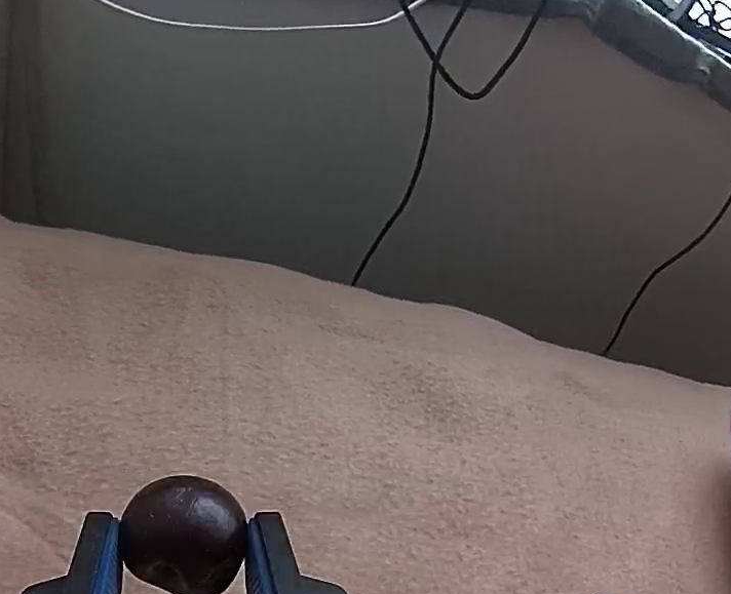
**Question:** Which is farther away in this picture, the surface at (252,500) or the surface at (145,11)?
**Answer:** surface at (145,11)

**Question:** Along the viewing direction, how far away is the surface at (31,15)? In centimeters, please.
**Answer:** 33.3

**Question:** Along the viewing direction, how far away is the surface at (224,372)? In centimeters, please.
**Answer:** 23.1

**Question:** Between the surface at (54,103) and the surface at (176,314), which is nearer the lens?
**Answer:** surface at (176,314)

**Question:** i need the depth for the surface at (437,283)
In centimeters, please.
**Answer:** 47.7

